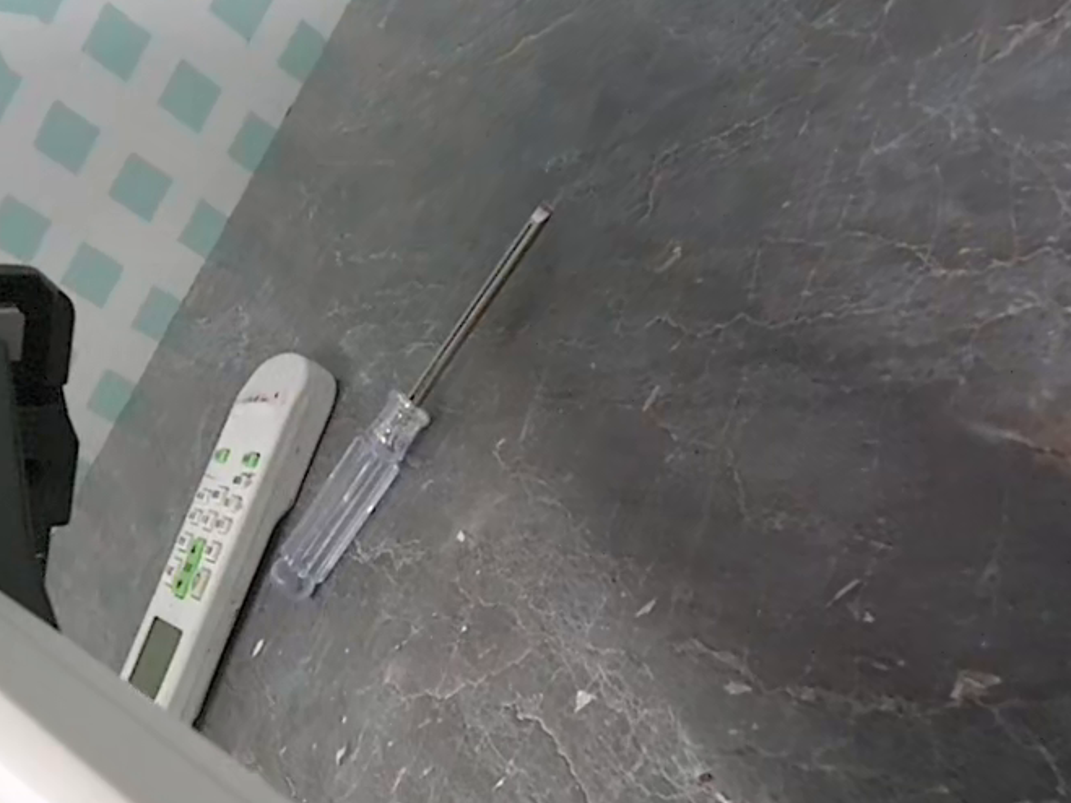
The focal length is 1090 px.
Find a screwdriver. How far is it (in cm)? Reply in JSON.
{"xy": [372, 459], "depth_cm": 36.6}
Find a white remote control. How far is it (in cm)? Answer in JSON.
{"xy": [275, 425], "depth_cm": 40.6}
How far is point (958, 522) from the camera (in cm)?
19.2
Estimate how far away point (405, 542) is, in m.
0.34
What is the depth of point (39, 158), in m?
0.66
